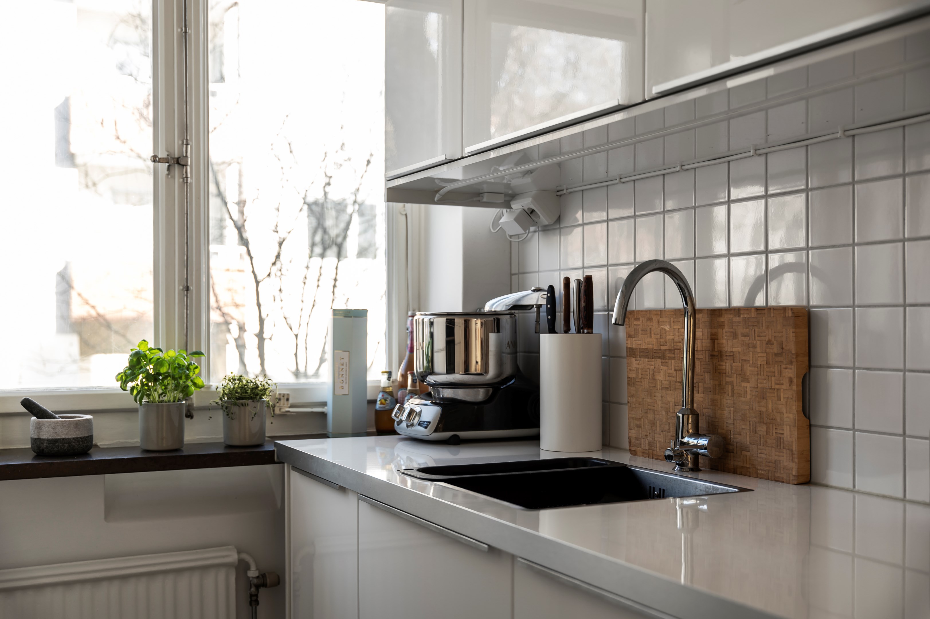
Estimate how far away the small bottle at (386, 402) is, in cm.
271.8
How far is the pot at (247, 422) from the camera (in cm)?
249.7
